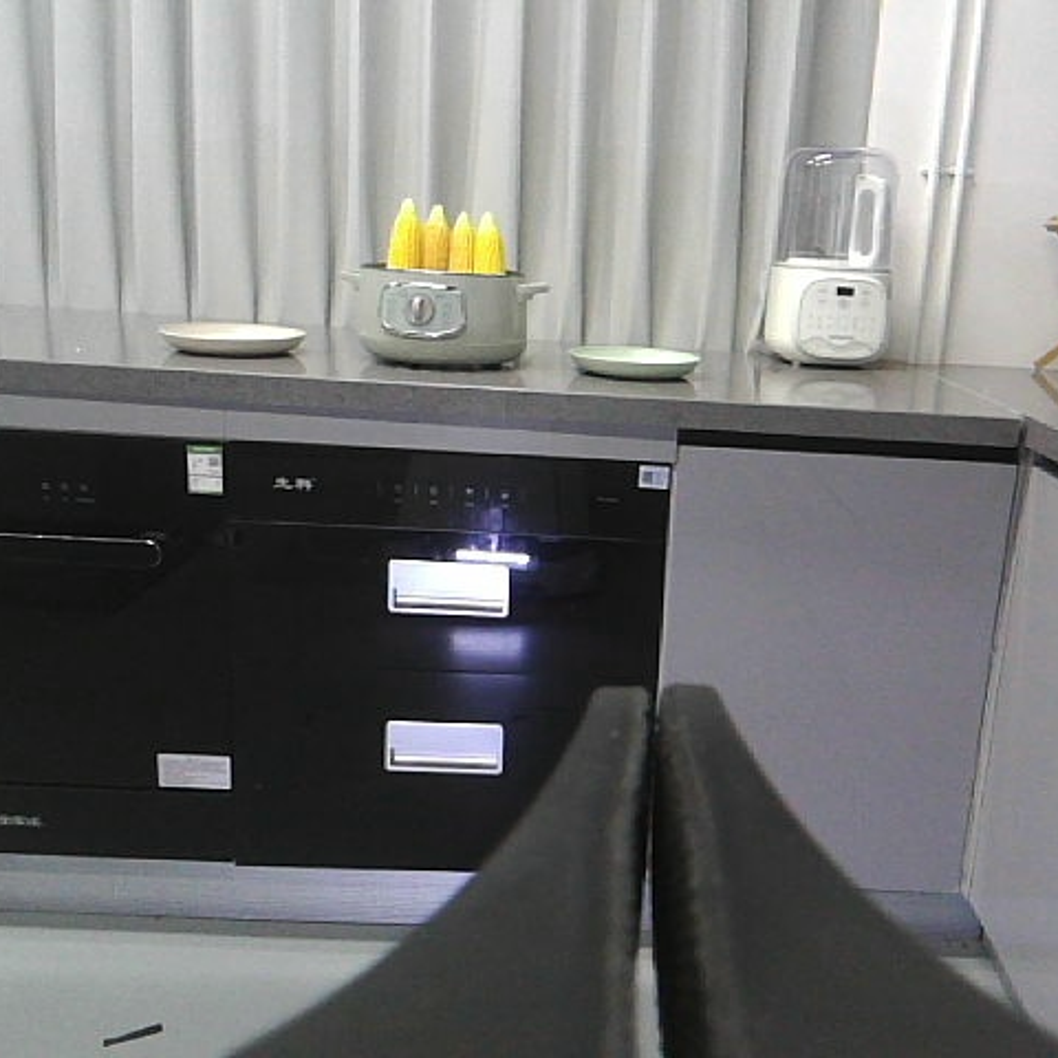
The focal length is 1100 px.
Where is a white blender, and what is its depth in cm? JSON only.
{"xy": [827, 285], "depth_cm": 182.3}
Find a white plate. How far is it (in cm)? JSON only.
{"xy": [210, 340], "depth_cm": 151.3}
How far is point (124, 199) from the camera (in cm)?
200.4
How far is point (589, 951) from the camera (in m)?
0.07
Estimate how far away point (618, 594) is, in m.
1.52
